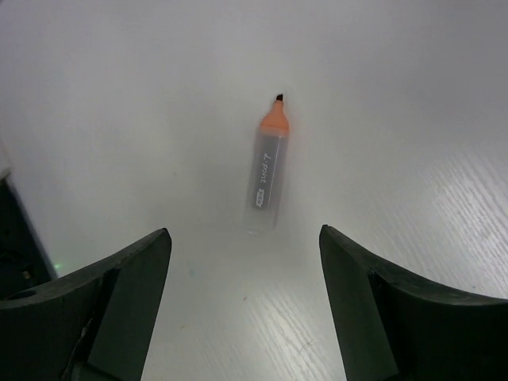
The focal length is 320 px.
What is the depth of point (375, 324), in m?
0.080
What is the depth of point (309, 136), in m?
0.225
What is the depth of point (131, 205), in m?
0.273
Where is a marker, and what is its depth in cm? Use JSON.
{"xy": [265, 186], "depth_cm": 23.0}
